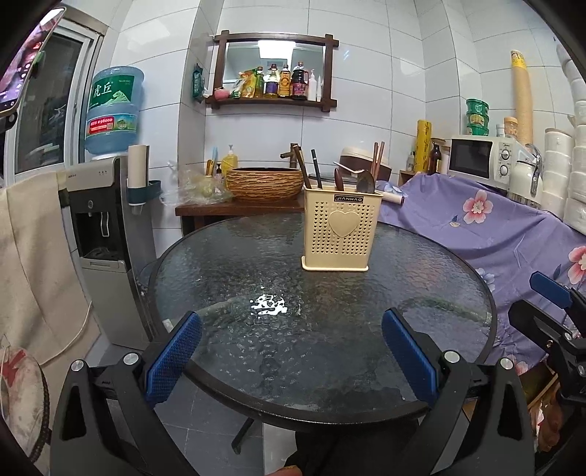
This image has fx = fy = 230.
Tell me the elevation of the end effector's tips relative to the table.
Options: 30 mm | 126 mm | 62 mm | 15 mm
126 mm
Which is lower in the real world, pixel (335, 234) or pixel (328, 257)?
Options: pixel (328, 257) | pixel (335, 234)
pixel (328, 257)
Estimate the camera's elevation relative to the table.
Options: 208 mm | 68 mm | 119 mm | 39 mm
208 mm
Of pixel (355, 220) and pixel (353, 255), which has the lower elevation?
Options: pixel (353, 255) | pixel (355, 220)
pixel (353, 255)
